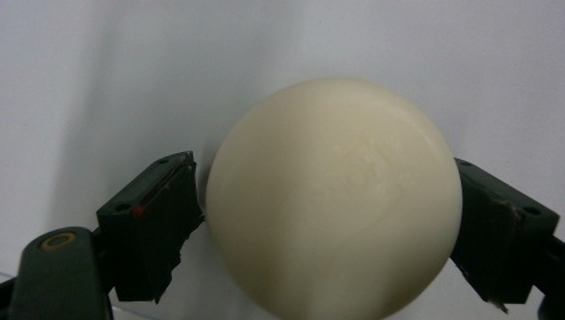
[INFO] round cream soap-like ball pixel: (333,200)
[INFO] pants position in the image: No pants in this image.
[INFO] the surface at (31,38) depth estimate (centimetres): 10.8
